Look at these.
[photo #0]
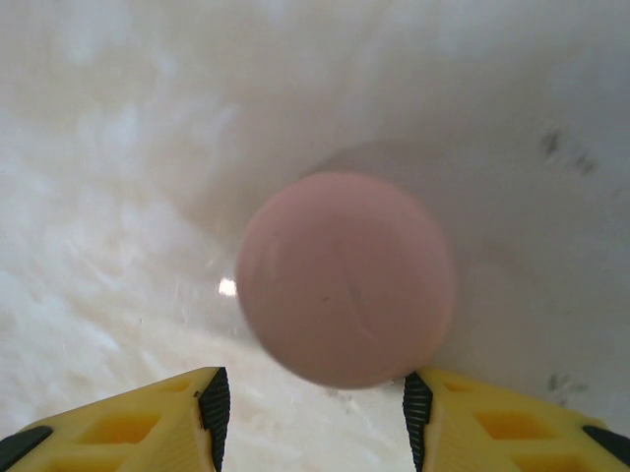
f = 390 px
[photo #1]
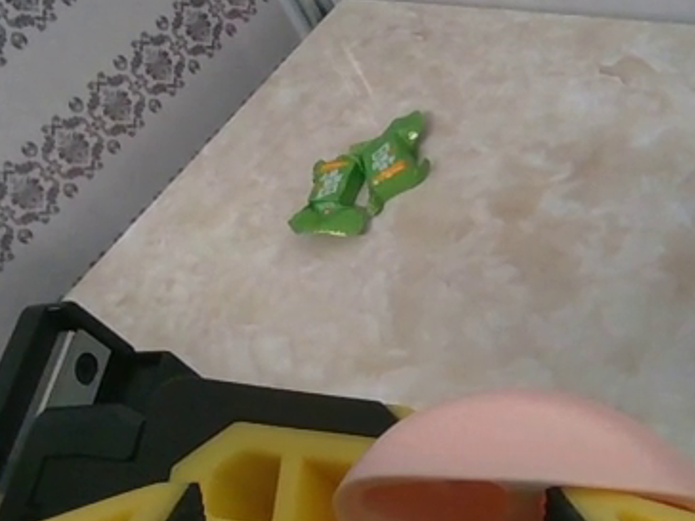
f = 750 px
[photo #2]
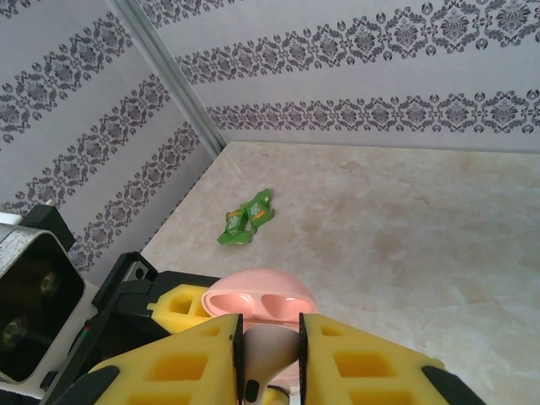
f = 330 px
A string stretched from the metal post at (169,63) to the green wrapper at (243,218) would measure 40.0 centimetres.
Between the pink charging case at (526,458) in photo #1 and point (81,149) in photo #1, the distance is 70.7 centimetres.
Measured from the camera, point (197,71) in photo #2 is 73.0 centimetres away.
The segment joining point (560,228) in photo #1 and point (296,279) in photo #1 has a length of 20.0 centimetres.
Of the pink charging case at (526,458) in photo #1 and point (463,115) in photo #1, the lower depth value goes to the pink charging case at (526,458) in photo #1.
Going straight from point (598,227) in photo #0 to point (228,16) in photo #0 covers 9.6 centimetres.
